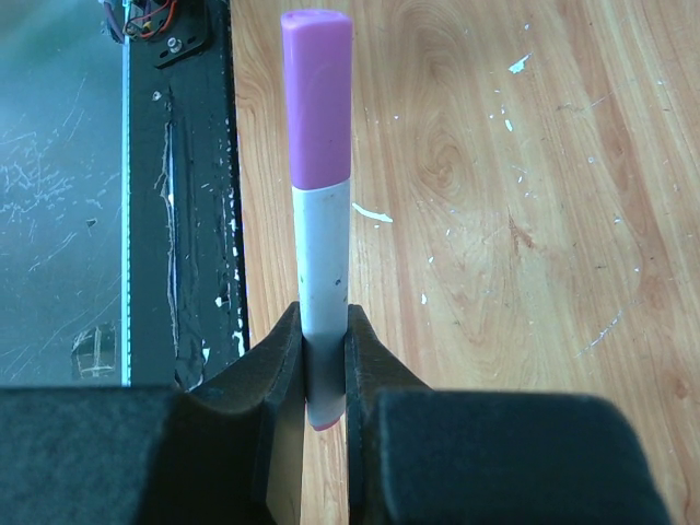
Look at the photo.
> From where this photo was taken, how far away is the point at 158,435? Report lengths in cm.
3.5 centimetres.
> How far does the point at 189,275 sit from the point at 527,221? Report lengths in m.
0.265 metres.
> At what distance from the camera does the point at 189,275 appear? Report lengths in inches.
14.1 inches.
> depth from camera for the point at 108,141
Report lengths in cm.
43.2 centimetres.
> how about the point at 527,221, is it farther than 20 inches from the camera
No.
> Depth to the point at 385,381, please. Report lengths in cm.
8.2 centimetres.
